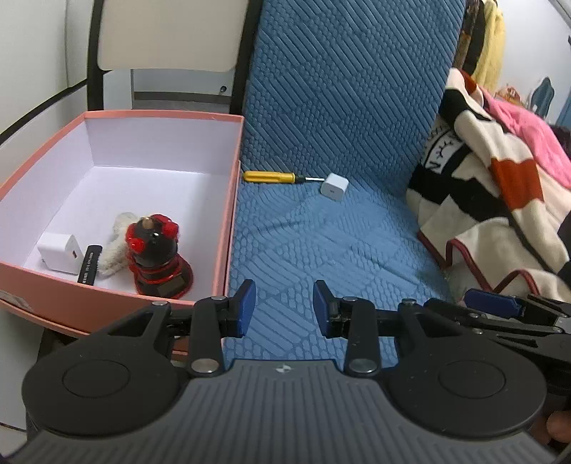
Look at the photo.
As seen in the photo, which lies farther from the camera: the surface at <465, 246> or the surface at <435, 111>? The farther one is the surface at <435, 111>.
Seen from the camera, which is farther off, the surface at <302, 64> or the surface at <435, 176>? The surface at <435, 176> sits farther back.
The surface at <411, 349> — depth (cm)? That's 6.6 cm.
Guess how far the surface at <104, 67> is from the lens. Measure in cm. Somewhere near 36.2 cm.
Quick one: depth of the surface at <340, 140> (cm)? The depth is 46.4 cm.
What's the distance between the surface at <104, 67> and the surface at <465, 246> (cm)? Around 69.2 cm.
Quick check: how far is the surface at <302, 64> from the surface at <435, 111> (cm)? ~26.1 cm
